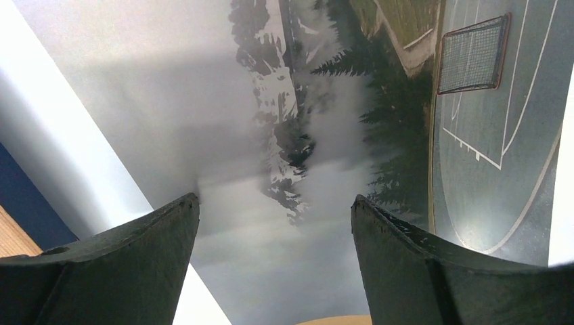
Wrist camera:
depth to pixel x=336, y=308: 10 in
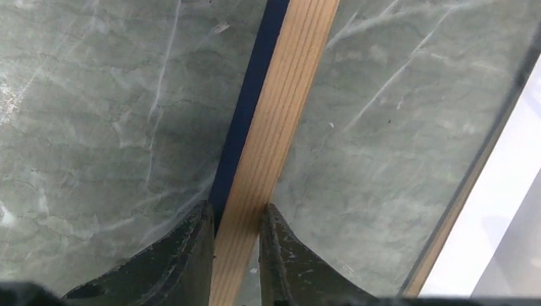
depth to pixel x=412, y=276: 8 in
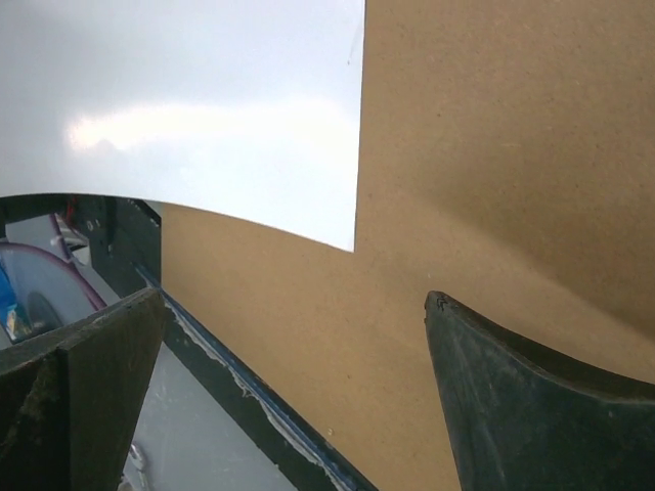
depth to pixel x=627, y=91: 5 in
